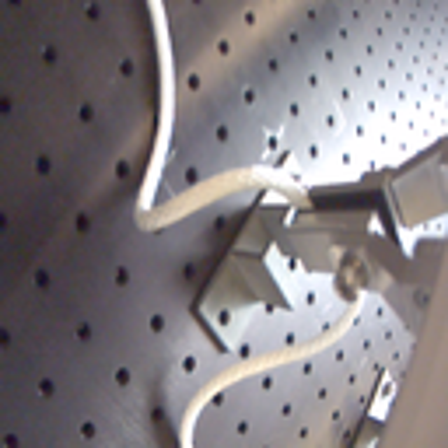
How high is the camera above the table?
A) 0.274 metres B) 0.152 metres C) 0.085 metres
B) 0.152 metres

